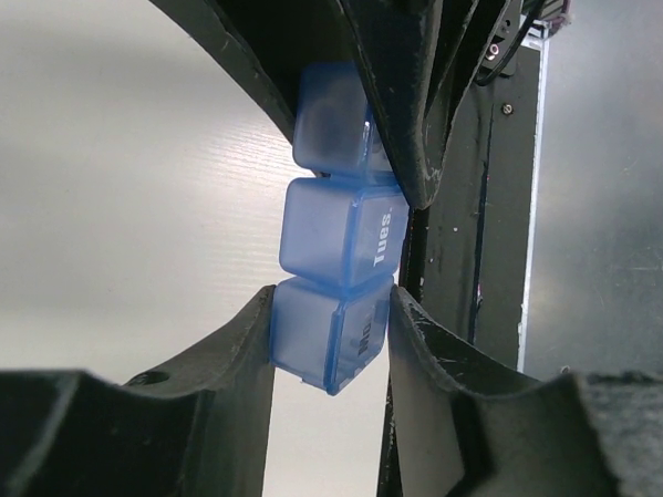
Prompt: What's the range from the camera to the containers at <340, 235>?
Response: About 0.107 meters.

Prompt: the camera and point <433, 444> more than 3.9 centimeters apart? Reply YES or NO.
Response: YES.

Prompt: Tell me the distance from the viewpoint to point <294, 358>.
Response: About 0.117 meters.

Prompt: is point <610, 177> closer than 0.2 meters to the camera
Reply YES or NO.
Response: NO.

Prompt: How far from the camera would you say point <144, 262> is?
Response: About 0.293 meters.

